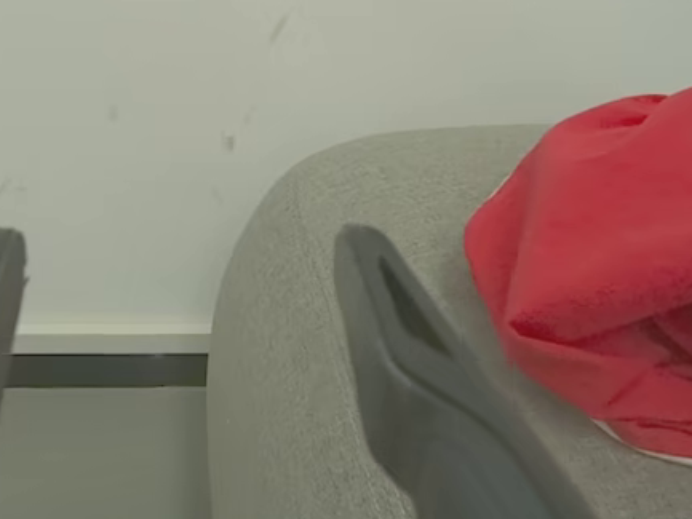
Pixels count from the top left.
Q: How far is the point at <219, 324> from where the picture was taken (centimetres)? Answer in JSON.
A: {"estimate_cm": 47.0}
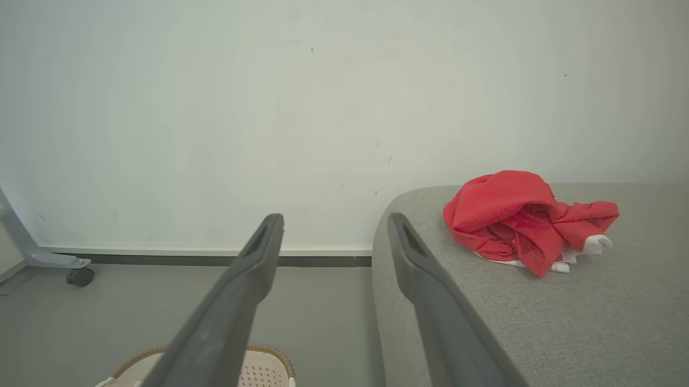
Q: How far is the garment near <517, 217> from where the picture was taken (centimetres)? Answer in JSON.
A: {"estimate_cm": 30.8}
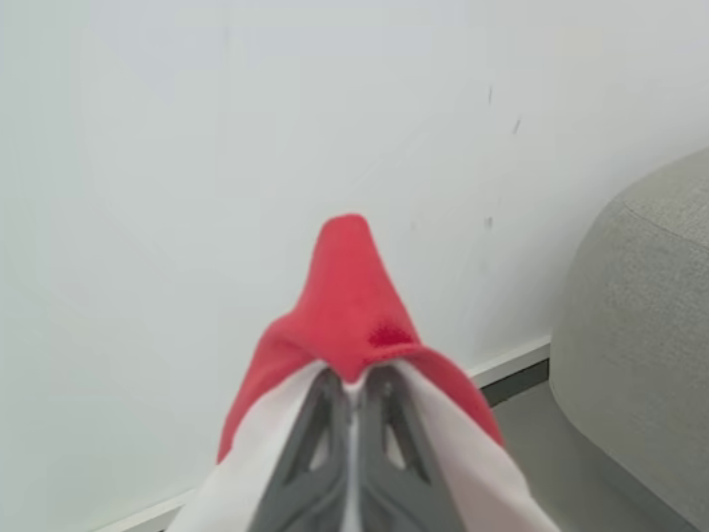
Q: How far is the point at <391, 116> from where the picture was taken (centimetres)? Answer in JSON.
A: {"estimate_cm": 58.6}
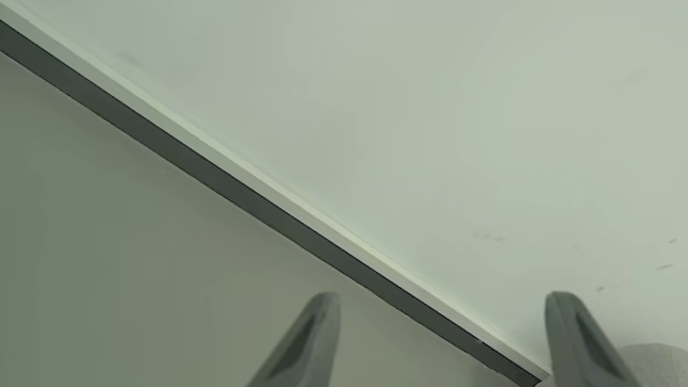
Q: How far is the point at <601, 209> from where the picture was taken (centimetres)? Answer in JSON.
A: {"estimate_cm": 65.6}
